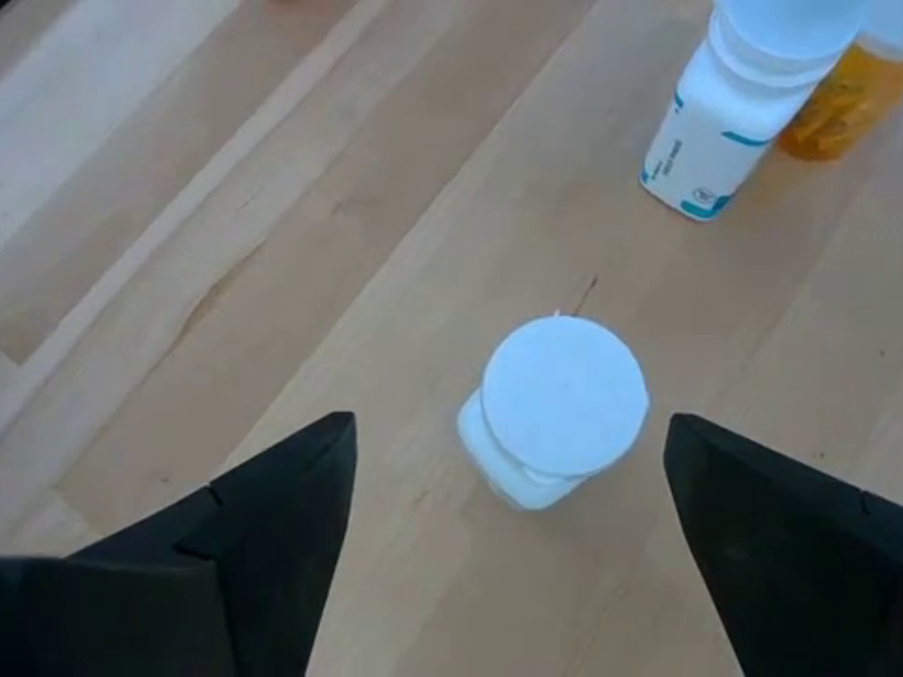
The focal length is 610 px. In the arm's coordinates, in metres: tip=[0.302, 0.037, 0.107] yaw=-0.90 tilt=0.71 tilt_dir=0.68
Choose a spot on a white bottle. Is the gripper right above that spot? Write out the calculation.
White bottle: at (559, 405)
Where the gripper would land: (496, 488)
Error right in the picture ~ 0.014 m
Error up in the picture ~ 0.017 m
Picture right, in the arm's axes = (cos(yaw), sin(yaw)) = (cos(-0.90), sin(-0.90)) = (0.622, -0.783)
Picture up, in the arm's axes = (-sin(yaw), cos(yaw)) = (0.783, 0.622)
Move = error right * picture right + error up * picture up = 0.014 * (0.622, -0.783) + 0.017 * (0.783, 0.622) = (0.022, 0.000) m
Goal = tip + move = (0.302, 0.037) + (0.022, 0.000) = (0.324, 0.037) m
Length of the move = sqrt(0.022**2 + 0.000**2) = 0.022 m
Lined up (within 0.02 m)? 0.022 >= 0.02, so no
